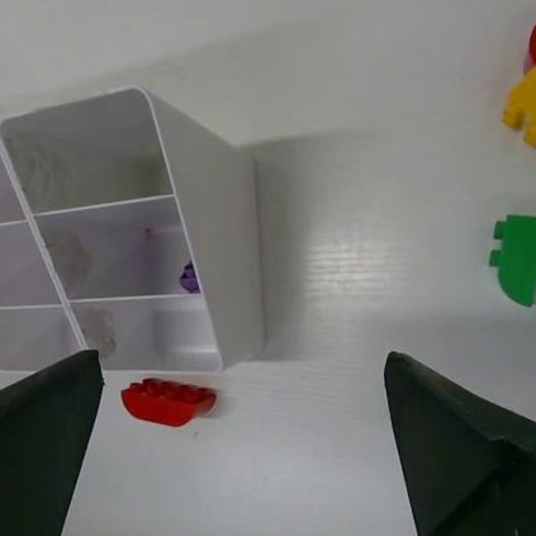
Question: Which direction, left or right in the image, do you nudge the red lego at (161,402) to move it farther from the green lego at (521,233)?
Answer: Left.

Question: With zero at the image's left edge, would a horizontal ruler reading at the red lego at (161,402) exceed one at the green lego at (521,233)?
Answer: No.

